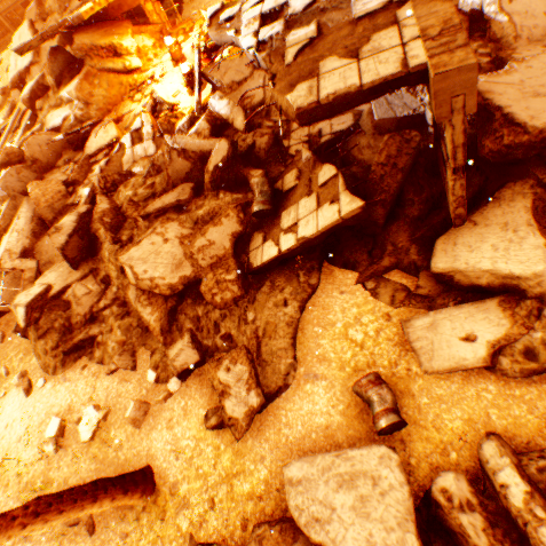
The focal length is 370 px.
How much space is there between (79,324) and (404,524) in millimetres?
8710

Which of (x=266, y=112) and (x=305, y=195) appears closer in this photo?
(x=305, y=195)

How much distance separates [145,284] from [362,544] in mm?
6282

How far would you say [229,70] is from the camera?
11436 millimetres

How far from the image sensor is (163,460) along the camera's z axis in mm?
7448

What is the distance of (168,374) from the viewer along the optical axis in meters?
8.24

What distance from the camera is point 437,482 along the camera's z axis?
5.52 m

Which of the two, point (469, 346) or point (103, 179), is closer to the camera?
point (469, 346)

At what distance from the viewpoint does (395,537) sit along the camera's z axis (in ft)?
16.5

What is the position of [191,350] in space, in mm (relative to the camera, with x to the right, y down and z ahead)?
(-1785, 1665, 7860)

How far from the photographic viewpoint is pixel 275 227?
328 inches

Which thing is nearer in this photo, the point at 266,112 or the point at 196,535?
the point at 196,535

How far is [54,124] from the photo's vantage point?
16.1m

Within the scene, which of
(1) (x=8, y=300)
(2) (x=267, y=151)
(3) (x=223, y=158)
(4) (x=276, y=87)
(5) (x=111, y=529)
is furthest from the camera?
(1) (x=8, y=300)

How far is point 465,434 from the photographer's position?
5.52 m

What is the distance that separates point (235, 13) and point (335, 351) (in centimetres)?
739

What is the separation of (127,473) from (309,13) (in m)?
9.17

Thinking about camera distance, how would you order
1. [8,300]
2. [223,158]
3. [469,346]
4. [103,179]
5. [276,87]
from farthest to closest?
[8,300] > [103,179] > [223,158] > [469,346] > [276,87]

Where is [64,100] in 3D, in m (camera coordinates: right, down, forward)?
(-10.02, -8.30, 16.40)

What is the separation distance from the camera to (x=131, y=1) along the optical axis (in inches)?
649

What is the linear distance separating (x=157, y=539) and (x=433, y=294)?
6.90 meters

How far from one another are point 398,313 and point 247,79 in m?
8.63

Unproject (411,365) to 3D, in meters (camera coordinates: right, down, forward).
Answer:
(2.35, 1.58, 6.64)
